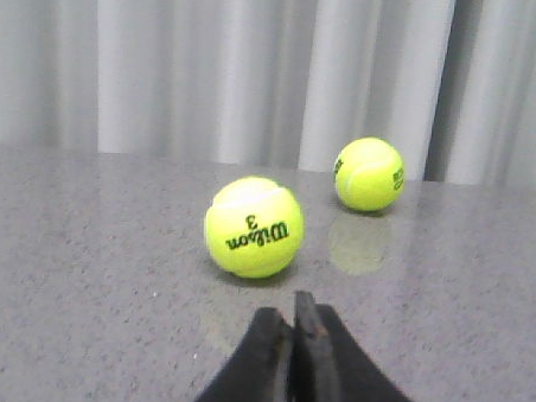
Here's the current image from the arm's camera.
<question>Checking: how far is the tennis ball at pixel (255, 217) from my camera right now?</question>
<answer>Looks like 374 mm.</answer>
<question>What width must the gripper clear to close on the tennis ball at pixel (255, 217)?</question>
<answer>64 mm</answer>
